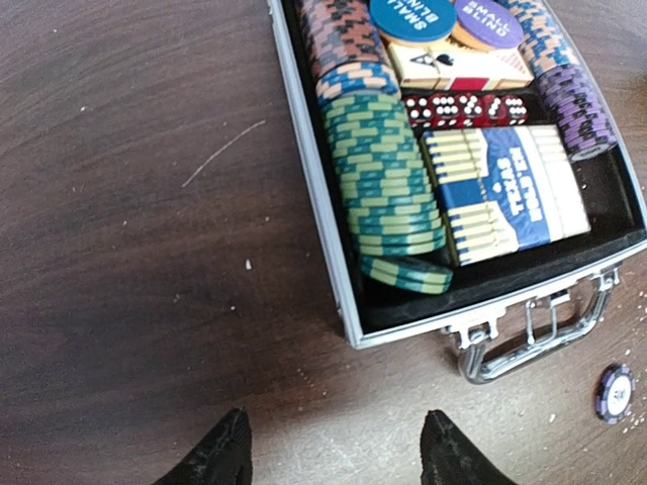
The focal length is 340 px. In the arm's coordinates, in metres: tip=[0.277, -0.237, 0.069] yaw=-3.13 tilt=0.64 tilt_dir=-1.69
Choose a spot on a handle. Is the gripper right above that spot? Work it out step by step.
Handle: at (477, 371)
Going straight down, the gripper lands at: (322, 391)
Error right in the image ≈ 0.072 m
Error up in the image ≈ 0.008 m
Image right, in the arm's axes = (cos(yaw), sin(yaw)) = (cos(-3.13), sin(-3.13)) = (-1.000, -0.012)
Image up, in the arm's axes = (-sin(yaw), cos(yaw)) = (0.012, -1.000)
Move = error right × image right + error up × image up = 0.072 × (-1.000, -0.012) + 0.008 × (0.012, -1.000) = (-0.072, -0.009) m
Target = tip + move = (0.277, -0.237) + (-0.072, -0.009) = (0.205, -0.246) m
Distance to move = √((-0.072)² + (-0.009)²) = 0.073 m
Lined up (within 0.02 m)? 0.073 ≥ 0.02, so no
